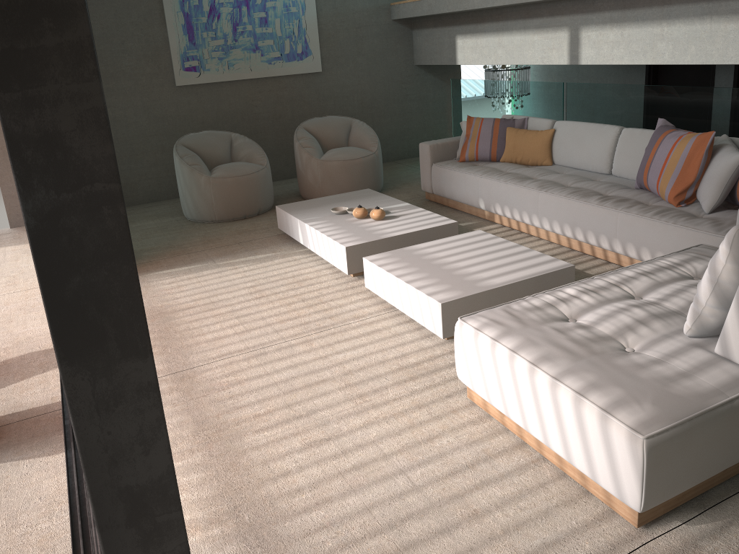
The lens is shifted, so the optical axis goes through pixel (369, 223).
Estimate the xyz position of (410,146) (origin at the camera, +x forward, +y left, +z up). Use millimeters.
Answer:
(8468, -551, 1019)

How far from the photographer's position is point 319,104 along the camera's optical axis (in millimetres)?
7752

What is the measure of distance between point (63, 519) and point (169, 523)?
5.42 ft

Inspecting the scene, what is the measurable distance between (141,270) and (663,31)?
4396mm

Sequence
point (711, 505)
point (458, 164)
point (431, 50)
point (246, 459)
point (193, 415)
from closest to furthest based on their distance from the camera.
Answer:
point (711, 505), point (246, 459), point (193, 415), point (458, 164), point (431, 50)

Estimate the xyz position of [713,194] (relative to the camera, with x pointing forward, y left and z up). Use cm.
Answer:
(384, -207, 18)

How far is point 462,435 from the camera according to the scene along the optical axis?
8.44ft

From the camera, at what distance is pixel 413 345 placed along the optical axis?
335cm

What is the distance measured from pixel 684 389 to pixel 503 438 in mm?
740

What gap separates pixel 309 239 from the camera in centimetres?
486

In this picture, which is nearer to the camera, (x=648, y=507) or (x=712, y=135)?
(x=648, y=507)

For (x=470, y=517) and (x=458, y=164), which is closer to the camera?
(x=470, y=517)

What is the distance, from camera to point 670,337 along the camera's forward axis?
242cm

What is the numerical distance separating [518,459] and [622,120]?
14.7 ft

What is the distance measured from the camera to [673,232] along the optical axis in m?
3.72

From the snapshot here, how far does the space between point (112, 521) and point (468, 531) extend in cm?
145

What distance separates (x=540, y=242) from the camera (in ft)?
15.8

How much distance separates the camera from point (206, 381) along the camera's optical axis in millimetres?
3148

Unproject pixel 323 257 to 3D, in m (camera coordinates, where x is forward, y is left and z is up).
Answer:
(4.65, 0.33, -0.25)

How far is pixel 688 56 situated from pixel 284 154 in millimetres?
4517

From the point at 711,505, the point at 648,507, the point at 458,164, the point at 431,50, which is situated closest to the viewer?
the point at 648,507

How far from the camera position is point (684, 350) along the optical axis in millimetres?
2310

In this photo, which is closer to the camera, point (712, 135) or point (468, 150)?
point (712, 135)
